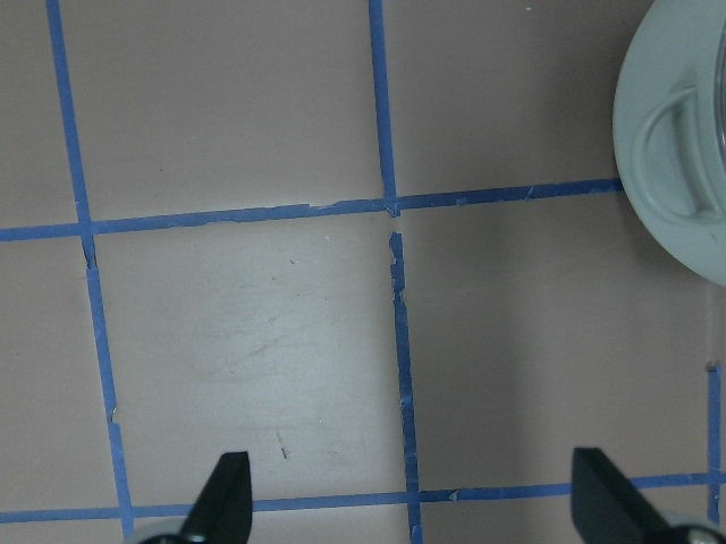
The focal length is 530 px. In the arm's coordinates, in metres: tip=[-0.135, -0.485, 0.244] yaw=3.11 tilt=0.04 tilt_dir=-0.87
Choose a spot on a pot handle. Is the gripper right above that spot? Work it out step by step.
Pot handle: at (672, 159)
Going straight down, the gripper lands at: (393, 320)
Offset right in the picture: about 0.149 m
Offset up in the picture: about 0.106 m
Picture right, in the arm's axes = (cos(yaw), sin(yaw)) = (cos(3.11), sin(3.11)) = (-1.000, 0.032)
Picture up, in the arm's axes = (-sin(yaw), cos(yaw)) = (-0.032, -1.000)
Move = offset right * picture right + offset up * picture up = 0.149 * (-1.000, 0.032) + 0.106 * (-0.032, -1.000) = (-0.152, -0.101) m
Target = tip + move = (-0.135, -0.485) + (-0.152, -0.101) = (-0.287, -0.586) m
Length of the move = sqrt((-0.152)^2 + (-0.101)^2) = 0.182 m
Lined up (within 0.02 m)? 0.182 >= 0.02, so no
